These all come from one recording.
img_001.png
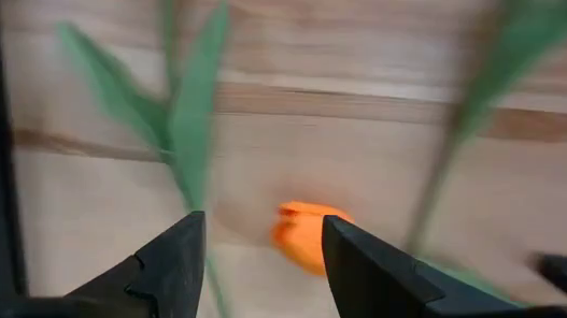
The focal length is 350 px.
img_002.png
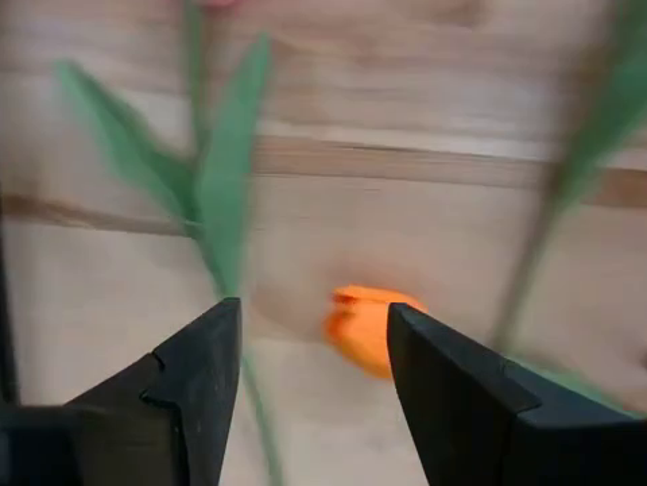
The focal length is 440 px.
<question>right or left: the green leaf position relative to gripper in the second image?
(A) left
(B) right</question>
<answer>A</answer>
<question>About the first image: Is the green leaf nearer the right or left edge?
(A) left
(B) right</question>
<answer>A</answer>
